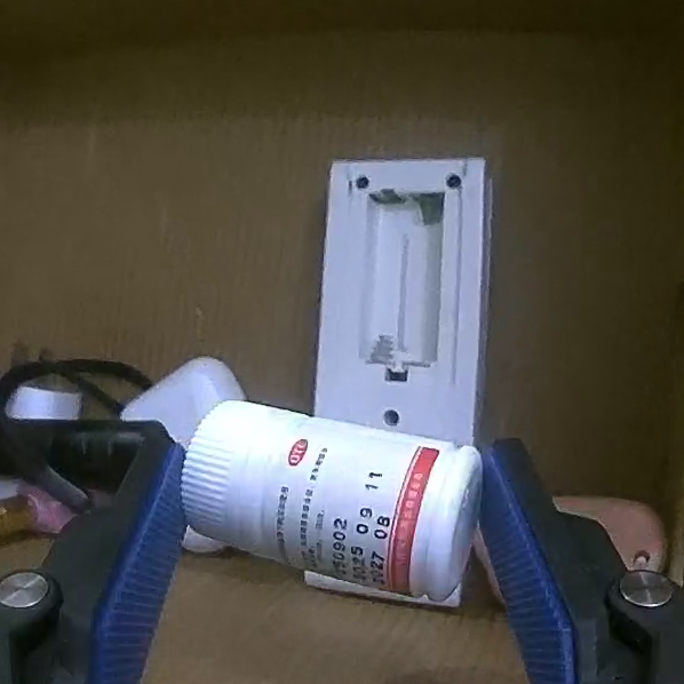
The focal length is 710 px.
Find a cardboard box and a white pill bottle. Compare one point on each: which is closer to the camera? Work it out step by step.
Cardboard box: at (78, 92), depth: about 25.8 cm
White pill bottle: at (357, 504), depth: about 10.4 cm
Depths: 10.4 < 25.8
Closer: white pill bottle
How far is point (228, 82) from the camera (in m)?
0.236
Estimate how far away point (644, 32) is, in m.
0.189
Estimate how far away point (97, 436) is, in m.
0.191
